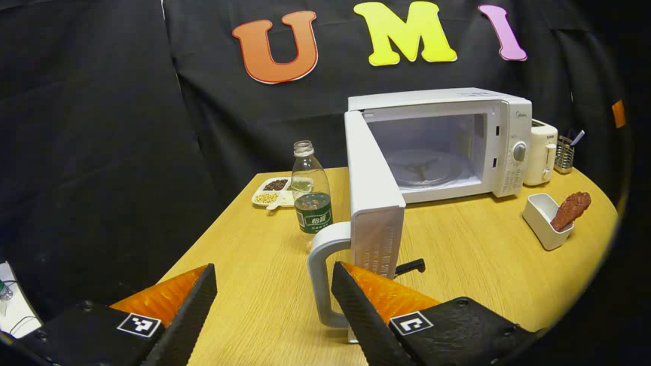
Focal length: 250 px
* **distance from camera to pixel [481, 165]:** 43.8cm.
* **3D distance between pixel [481, 165] and pixel [160, 70]:** 95.3cm.
* **pixel [266, 21] observed depth:** 62.0cm.
* **camera range to pixel [417, 316]:** 8.2cm.
* **pixel [266, 21] → pixel [417, 316] length:** 89.2cm.
* **pixel [256, 125] distance from viewpoint:** 76.4cm.
* **estimated 3D distance, pixel [256, 125] to pixel [330, 121]:** 25.0cm.
* **pixel [184, 249] distance from lens:** 74.6cm.
